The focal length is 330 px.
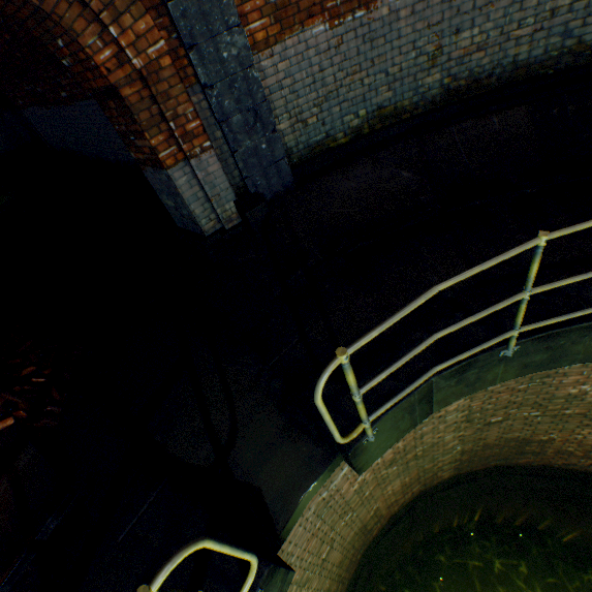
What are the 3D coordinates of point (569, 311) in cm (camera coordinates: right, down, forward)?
(238, 13, 300)

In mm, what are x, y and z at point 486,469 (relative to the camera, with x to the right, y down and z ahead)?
(3774, 3462, 6785)

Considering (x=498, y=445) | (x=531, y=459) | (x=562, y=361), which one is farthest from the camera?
(x=531, y=459)

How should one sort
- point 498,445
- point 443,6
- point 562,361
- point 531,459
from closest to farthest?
point 562,361
point 443,6
point 498,445
point 531,459

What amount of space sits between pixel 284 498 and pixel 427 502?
19.8 ft

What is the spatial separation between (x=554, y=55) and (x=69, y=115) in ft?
30.1

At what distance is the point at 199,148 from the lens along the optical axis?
4099 mm

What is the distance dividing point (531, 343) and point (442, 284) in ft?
5.17

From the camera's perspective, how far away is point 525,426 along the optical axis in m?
5.28

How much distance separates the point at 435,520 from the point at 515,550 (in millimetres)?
3033

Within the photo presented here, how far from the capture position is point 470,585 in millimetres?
9872

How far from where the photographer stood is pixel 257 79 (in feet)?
12.8

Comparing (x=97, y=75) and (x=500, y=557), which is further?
(x=500, y=557)

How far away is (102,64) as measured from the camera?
10.9ft

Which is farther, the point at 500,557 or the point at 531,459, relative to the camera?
the point at 500,557

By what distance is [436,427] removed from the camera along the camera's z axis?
4.68 metres

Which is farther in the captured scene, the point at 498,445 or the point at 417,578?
the point at 417,578

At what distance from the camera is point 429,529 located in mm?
9888

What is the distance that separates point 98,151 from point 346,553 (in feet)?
32.6

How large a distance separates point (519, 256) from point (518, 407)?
249 cm

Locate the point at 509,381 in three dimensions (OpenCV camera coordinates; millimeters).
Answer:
(2632, 1057, 4212)

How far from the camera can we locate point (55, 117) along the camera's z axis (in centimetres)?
838

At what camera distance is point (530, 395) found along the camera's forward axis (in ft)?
15.0
